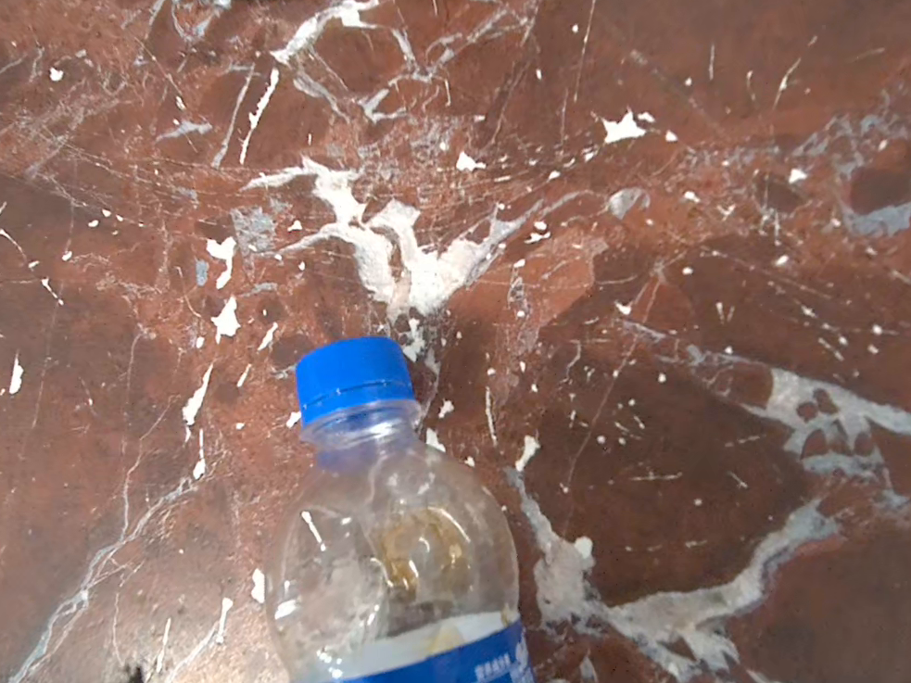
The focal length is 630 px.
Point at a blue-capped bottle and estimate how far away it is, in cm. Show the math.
Position in the image: (392, 569)
Opposite edges: (280, 649), (517, 604)
Size in the image = sqrt((517 - 280)^2 + (649 - 604)^2) = 241 px
Real size ≈ 5.3 cm
Distance = focal length * real size / size in the image = 630 * 5.3 / 241 = 13.9 cm
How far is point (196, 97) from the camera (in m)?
0.232
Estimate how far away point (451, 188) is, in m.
0.205
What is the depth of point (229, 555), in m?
0.197
